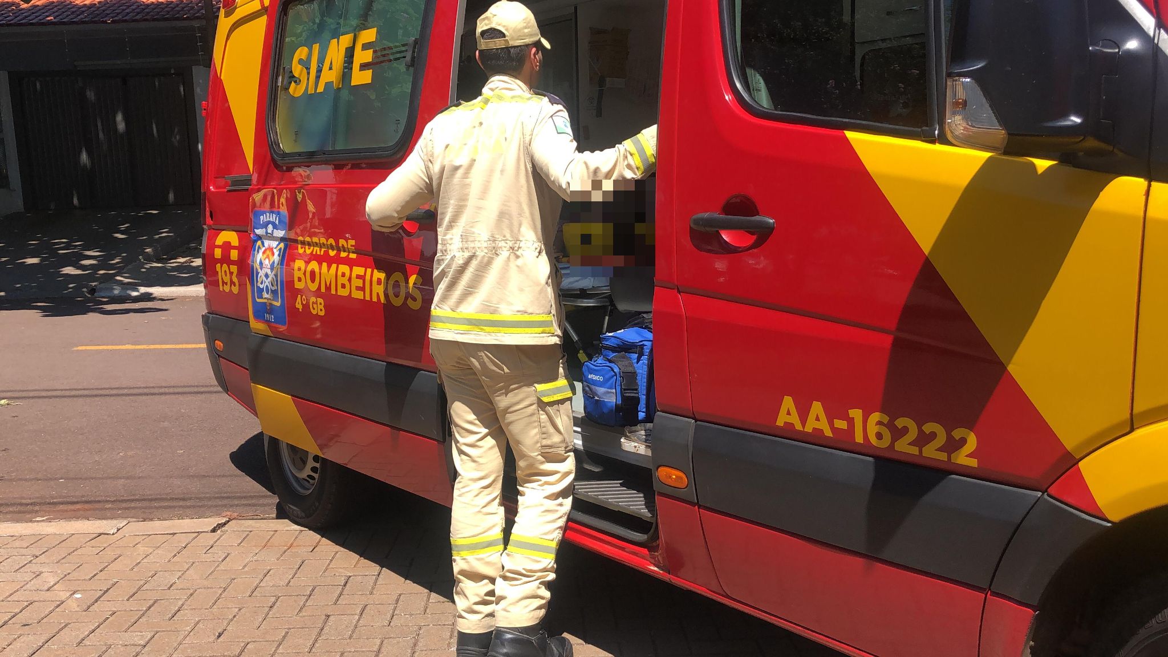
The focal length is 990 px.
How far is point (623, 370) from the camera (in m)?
3.314
